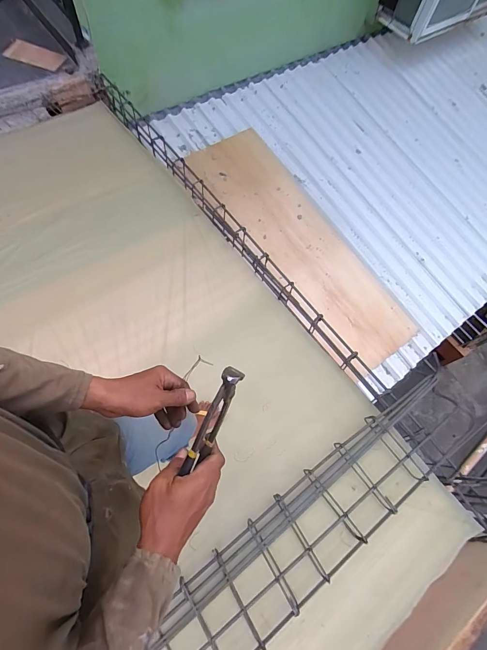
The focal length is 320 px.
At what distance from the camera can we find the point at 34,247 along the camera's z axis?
172.0cm

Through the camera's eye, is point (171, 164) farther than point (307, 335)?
Yes

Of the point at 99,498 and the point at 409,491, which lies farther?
the point at 409,491

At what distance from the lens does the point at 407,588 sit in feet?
3.80

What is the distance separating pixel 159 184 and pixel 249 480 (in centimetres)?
177.1

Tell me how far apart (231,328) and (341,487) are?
0.84 metres

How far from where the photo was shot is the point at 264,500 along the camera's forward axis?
1.21 m

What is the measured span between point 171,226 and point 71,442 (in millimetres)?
1601

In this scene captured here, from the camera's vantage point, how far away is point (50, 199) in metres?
1.86

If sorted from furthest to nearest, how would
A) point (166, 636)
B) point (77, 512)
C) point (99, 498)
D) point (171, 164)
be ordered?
point (171, 164)
point (166, 636)
point (99, 498)
point (77, 512)

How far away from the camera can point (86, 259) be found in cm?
171.6

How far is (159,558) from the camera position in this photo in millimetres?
336

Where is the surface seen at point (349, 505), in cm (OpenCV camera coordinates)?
(40.3, 68.5, 122.7)

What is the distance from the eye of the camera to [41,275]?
165.0 centimetres

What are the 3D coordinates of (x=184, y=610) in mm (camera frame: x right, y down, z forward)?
(-199, 954, 1084)

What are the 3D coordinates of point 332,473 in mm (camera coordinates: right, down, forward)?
(346, 578, 1260)

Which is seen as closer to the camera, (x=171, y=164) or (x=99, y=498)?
(x=99, y=498)

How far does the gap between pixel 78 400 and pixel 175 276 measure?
1373mm

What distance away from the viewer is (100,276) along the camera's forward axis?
5.487 ft

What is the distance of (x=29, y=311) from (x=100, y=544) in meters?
1.45

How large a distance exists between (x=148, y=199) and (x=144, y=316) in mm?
798

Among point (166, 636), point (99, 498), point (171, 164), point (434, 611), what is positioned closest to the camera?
point (99, 498)

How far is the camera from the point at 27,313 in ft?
5.00
